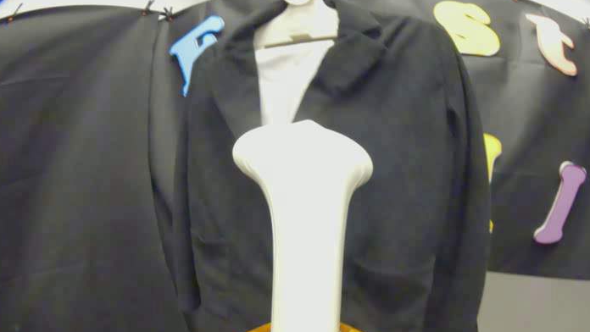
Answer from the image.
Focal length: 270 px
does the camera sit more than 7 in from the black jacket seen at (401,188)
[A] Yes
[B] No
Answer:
A
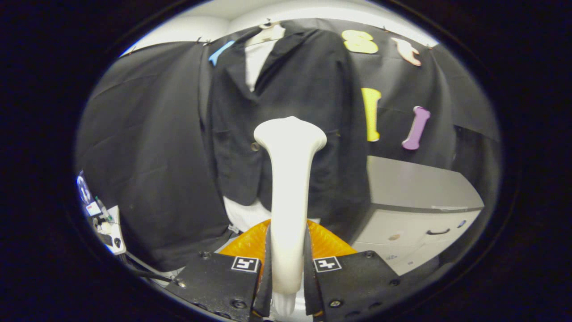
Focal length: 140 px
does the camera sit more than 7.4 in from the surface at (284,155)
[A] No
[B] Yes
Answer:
A
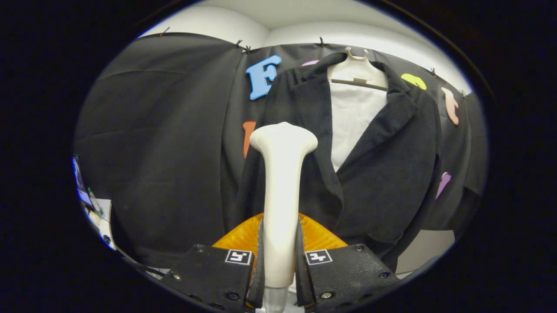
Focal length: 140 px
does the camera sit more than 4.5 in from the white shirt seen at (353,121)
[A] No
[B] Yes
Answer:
B
